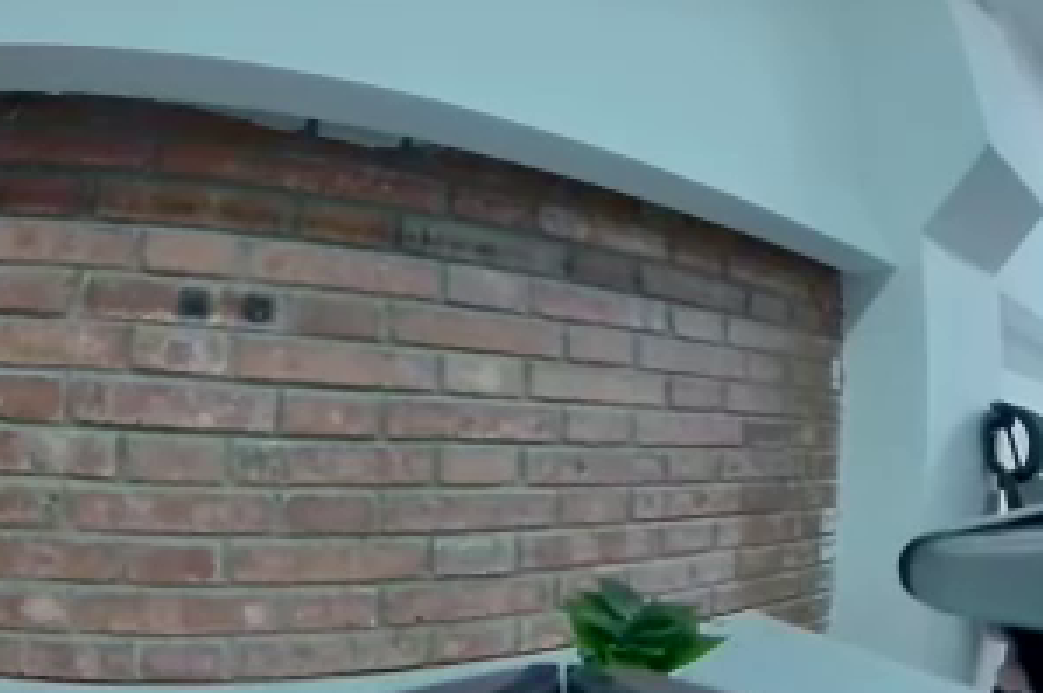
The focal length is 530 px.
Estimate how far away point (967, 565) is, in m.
0.14
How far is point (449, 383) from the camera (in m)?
0.66
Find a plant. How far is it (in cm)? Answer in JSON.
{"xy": [621, 624], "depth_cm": 48.9}
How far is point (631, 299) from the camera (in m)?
0.79
